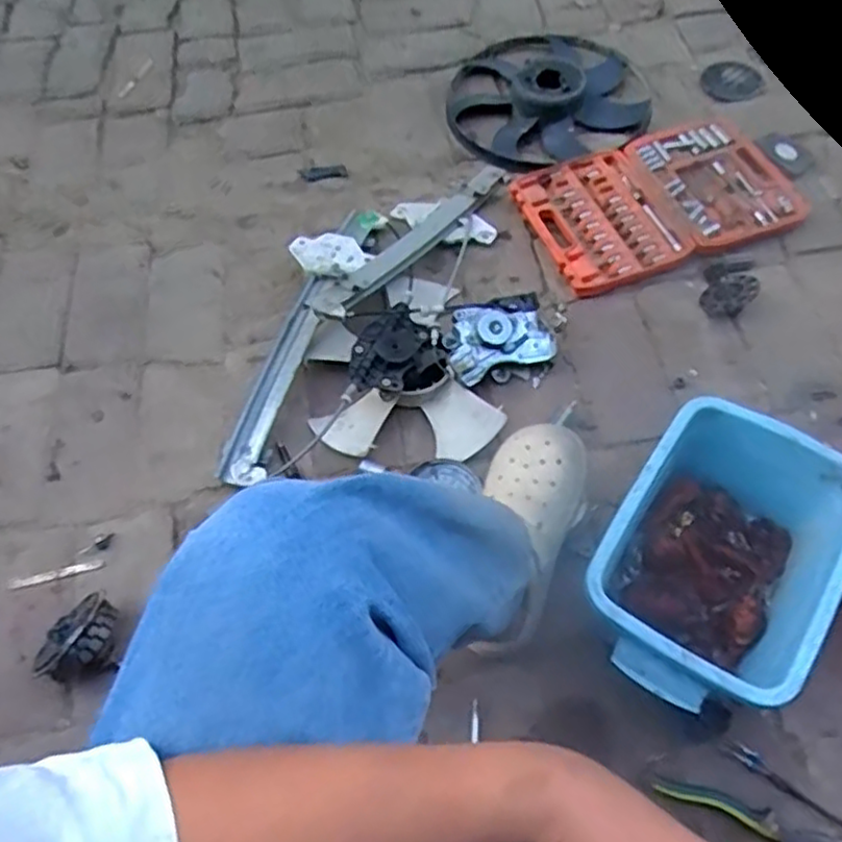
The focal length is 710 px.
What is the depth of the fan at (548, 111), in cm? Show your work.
Endpoints: (449, 128), (639, 74)
True size ≈ 33.1 cm
Size in the image = sqrt((639 - 449)^2 + (128 - 74)^2) = 198 px
Depth = focal length * true size / size in the image = 710 * 33.1 / 198 = 118.7 cm
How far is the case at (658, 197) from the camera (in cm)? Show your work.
Endpoints: (539, 241), (772, 162)
True size ≈ 37.4 cm
Size in the image = sqrt((772 - 539)^2 + (241 - 162)^2) = 246 px
Depth = focal length * true size / size in the image = 710 * 37.4 / 246 = 107.9 cm
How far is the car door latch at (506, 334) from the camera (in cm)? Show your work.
Endpoints: (451, 367), (554, 334)
True size ≈ 14.2 cm
Size in the image = sqrt((554 - 451)^2 + (367 - 334)^2) = 108 px
Depth = focal length * true size / size in the image = 710 * 14.2 / 108 = 93.4 cm
